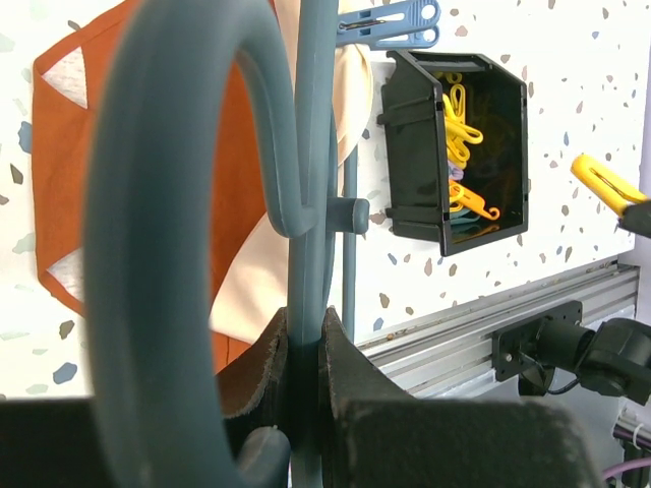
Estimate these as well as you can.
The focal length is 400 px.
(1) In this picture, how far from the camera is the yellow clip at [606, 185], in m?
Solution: The camera is 0.254m from the yellow clip at [606, 185].
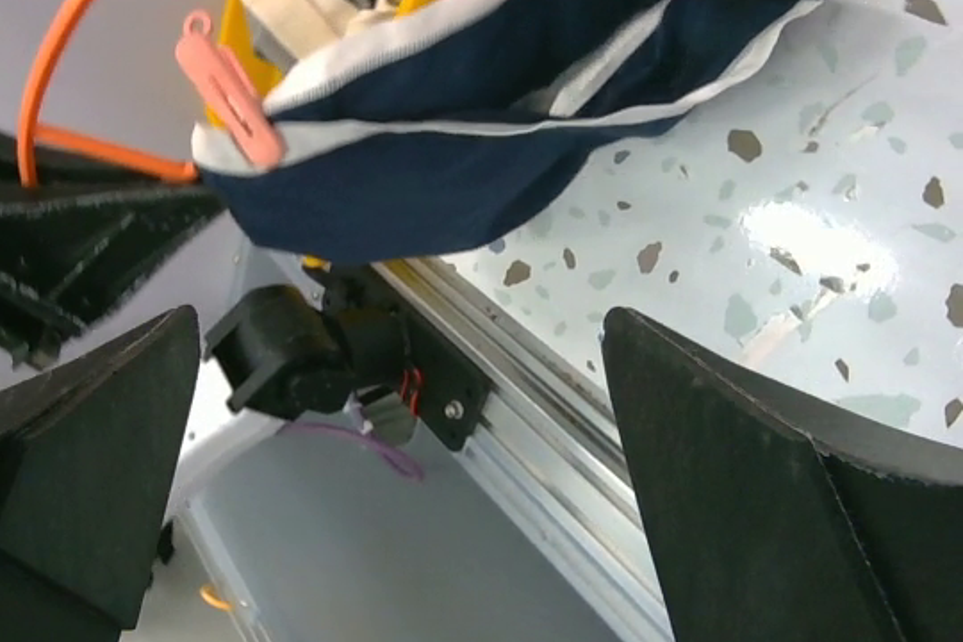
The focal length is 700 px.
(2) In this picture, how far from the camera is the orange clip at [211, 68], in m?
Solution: The camera is 0.261m from the orange clip at [211, 68].
